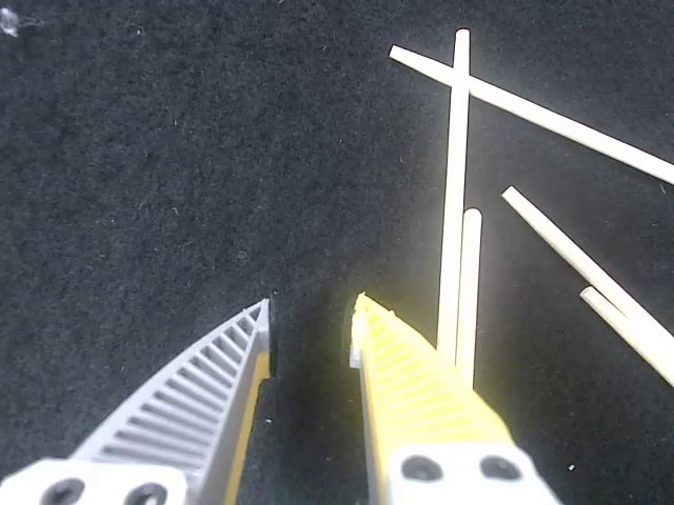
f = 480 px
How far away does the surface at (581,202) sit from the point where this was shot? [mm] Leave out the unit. 162
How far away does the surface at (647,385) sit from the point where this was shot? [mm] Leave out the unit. 150
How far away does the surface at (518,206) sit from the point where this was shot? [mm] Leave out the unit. 161
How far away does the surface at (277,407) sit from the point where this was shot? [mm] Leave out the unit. 143
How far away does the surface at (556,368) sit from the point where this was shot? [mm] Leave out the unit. 150
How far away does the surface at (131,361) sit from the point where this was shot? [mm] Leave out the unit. 143
